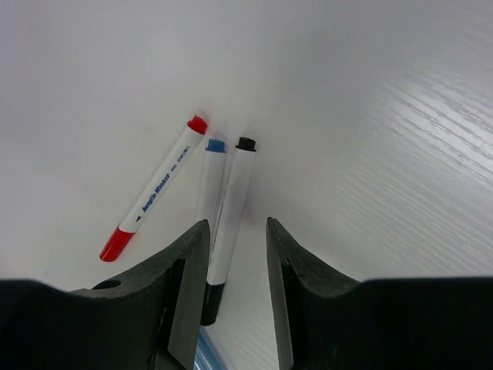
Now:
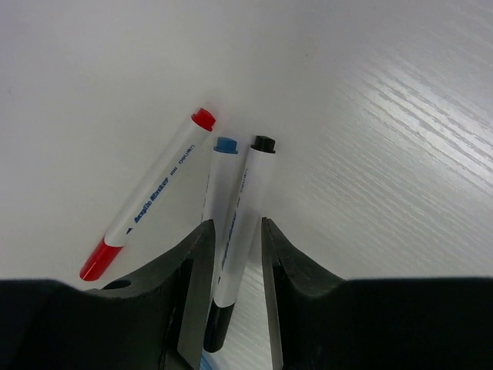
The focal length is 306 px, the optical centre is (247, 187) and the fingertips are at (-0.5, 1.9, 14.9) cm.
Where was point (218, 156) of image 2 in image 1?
[209, 154]
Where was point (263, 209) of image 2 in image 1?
[247, 198]
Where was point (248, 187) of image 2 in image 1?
[232, 181]
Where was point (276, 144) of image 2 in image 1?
[257, 144]
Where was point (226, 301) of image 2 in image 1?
[217, 278]
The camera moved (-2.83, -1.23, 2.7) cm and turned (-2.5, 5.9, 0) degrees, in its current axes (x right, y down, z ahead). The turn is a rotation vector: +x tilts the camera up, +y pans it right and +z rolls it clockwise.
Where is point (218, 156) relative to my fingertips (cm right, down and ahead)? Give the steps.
Same point in image 1: (209, 154)
Lens distortion: small
With the camera's turn undone = (209, 154) rotated by (2.5, -5.9, 0) degrees = (176, 140)
Parallax in x = 176 - 218 = -42 px
Pixels from centre = 176 - 247 = -71 px
Depth = (focal length * move right - pixels from centre * move ahead) / parallax = (306 * (-2.83) - (-71) * 2.7) / (-42) = (-865.98 - (-191.7)) / (-42) = -674.28 / (-42) = 16.1 cm
Right of the camera = (x - centre x) * depth / focal length = (218 - 247) * 16.1 / 306 = -1.5 cm
Down from the camera = (y - centre y) * depth / focal length = (156 - 187) * 16.1 / 306 = -1.6 cm
Offset = (right, down, depth) - fingertips = (-1.5, -1.6, 16.1) - (-0.5, 1.9, 14.9) = (-1.0, -3.5, 1.2) cm
Between the fingers? no
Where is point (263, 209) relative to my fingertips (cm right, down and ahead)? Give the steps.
Same point in image 1: (247, 198)
Lens distortion: small
With the camera's turn undone = (247, 198) rotated by (2.5, -5.9, 0) degrees = (215, 185)
Parallax in x = 215 - 263 = -48 px
Pixels from centre = 215 - 247 = -32 px
Depth = (focal length * move right - pixels from centre * move ahead) / parallax = (306 * (-2.83) - (-32) * 2.7) / (-48) = (-865.98 - (-86.4)) / (-48) = -779.58 / (-48) = 16.2 cm
Right of the camera = (x - centre x) * depth / focal length = (263 - 247) * 16.2 / 306 = 0.8 cm
Down from the camera = (y - centre y) * depth / focal length = (209 - 187) * 16.2 / 306 = 1.2 cm
Offset = (right, down, depth) - fingertips = (0.8, 1.2, 16.2) - (-0.5, 1.9, 14.9) = (1.3, -0.7, 1.3) cm
Between the fingers? maybe
